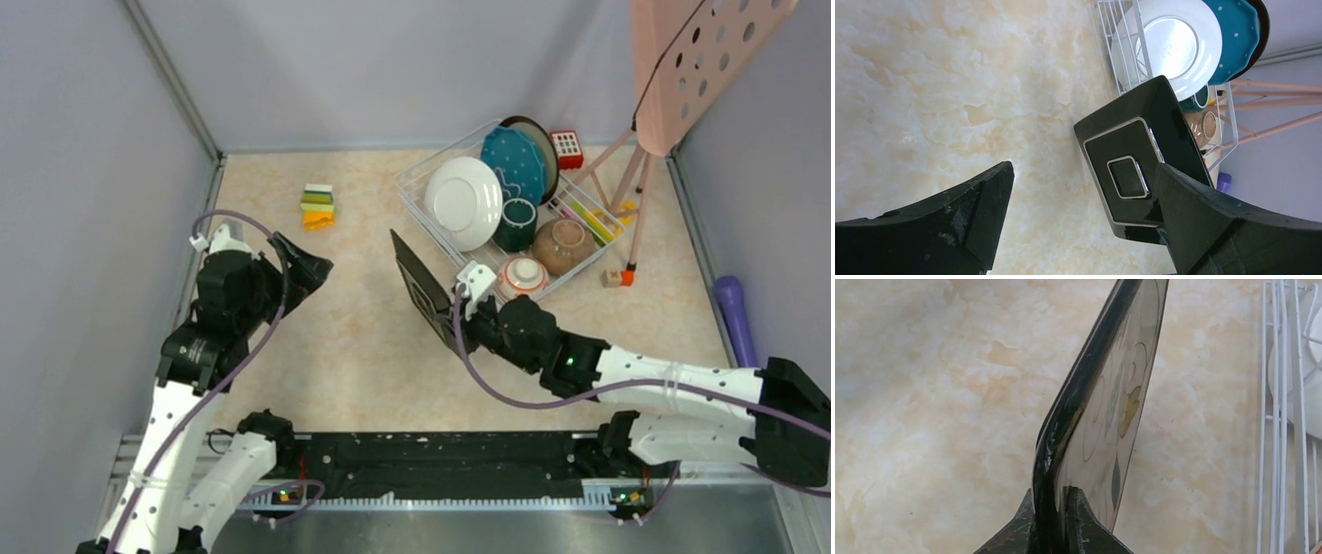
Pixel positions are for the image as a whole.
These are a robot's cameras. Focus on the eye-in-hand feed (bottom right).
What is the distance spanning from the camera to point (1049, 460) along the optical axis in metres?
0.102

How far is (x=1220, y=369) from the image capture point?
0.388 meters

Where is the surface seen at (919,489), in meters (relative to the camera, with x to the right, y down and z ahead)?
(-0.145, 0.066, 0.329)

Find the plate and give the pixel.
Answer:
(1109,400)

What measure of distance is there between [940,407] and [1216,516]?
279mm

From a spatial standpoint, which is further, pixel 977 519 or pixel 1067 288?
pixel 1067 288

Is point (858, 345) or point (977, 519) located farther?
point (858, 345)

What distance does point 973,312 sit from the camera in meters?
0.433

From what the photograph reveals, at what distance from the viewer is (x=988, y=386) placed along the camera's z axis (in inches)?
15.07

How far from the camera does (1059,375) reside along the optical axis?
388mm

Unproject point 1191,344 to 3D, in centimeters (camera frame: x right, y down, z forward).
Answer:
(11.9, -7.6, 40.4)

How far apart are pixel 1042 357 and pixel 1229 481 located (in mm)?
222

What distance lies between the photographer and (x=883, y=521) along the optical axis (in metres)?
0.314

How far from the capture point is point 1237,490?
0.325m

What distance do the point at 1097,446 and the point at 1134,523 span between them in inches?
6.98

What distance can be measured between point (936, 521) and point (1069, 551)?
0.262 meters

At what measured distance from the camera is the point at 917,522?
314 millimetres

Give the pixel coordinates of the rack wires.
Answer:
(1282, 408)

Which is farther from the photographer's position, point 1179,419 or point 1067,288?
point 1067,288
